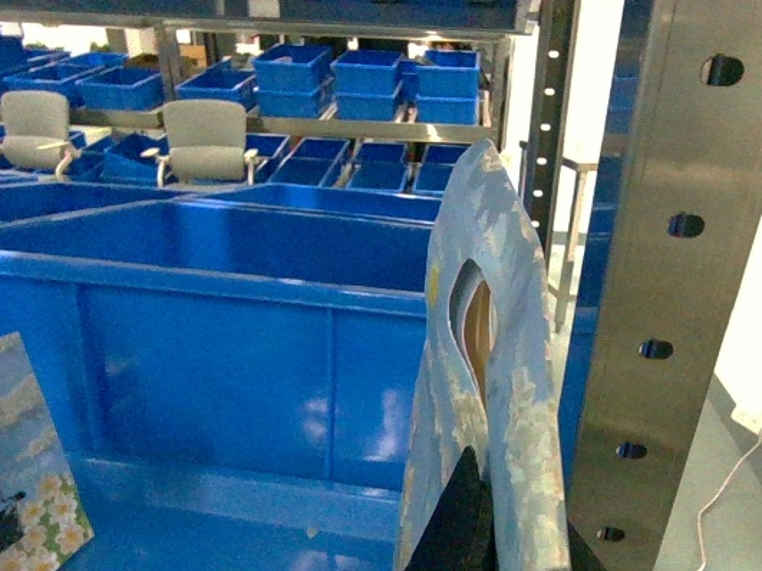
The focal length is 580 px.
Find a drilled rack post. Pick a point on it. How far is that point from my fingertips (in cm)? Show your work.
Where the fingertips would meet: pixel (490, 460), depth ~ 10.1 cm
Drilled rack post: pixel (731, 39), depth ~ 17.8 cm
Ahead = object depth - fingertip depth = 17.8 - 10.1 = 7.7 cm
Right of the fingertips ~ 8.2 cm
Down from the fingertips ~ -11.4 cm
Distance = sqrt(ahead**2 + right**2 + down**2) = sqrt(7.7**2 + 8.2**2 + (-11.4)**2) = 16.0 cm
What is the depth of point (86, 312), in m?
0.415
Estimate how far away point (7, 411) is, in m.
0.351
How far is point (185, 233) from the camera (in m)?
0.747
